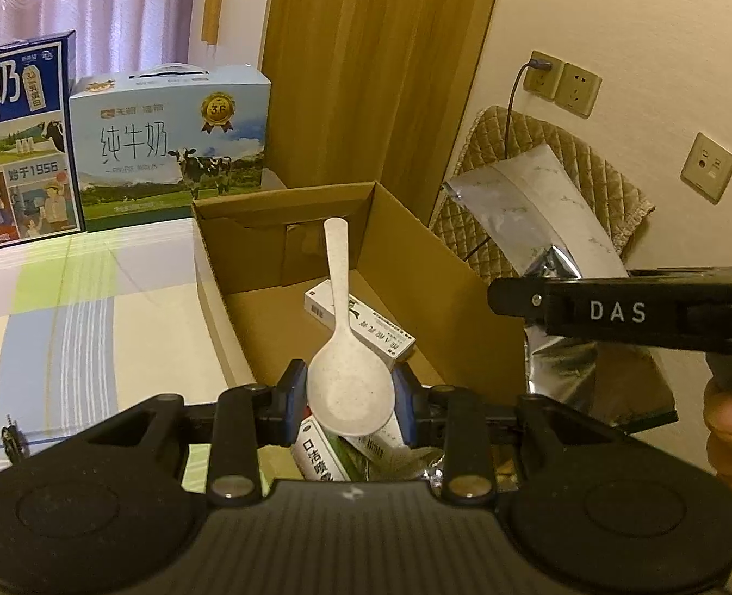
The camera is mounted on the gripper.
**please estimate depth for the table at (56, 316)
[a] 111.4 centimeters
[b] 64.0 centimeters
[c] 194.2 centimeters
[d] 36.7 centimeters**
d

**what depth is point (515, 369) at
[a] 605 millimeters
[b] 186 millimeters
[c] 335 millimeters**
c

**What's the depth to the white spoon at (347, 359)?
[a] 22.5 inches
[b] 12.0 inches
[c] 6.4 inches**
c

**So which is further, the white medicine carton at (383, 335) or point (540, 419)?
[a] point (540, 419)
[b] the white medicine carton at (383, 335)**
b

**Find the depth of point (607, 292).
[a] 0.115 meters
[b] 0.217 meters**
a

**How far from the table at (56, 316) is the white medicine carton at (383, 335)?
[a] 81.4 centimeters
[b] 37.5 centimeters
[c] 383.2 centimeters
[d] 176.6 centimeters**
b

